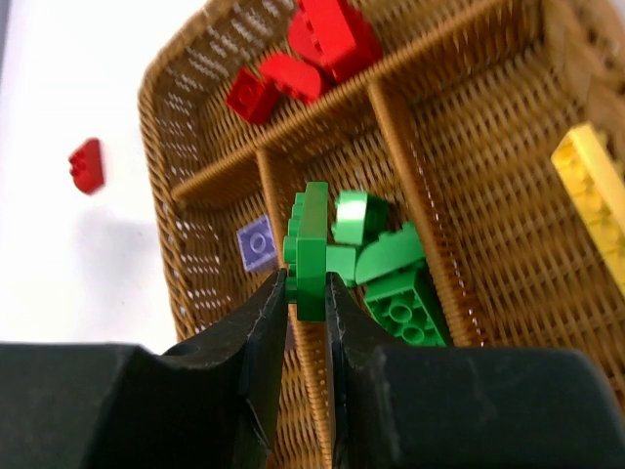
Depth of the surface at (303, 121) from the viewer? (in mm) No need to be exact. Just the number. -> 231
Find how much deeper the surface at (456, 71) is than the flat green lego located at (312, 249) in this image. (in mm) No need to be exact. Just the number. -> 94
Is the camera more than 160 millimetres away from the surface at (191, 144)? Reply YES or NO. -> YES
Which is further into the scene, the surface at (19, 172) or the surface at (107, 87)? -> surface at (19, 172)
How far away from the viewer does the surface at (431, 298) sit? (in mm) No need to be exact. Just the number. -> 212
How far away from the viewer does the surface at (46, 281) sit? (in mm) No need to be exact. Just the number. -> 497
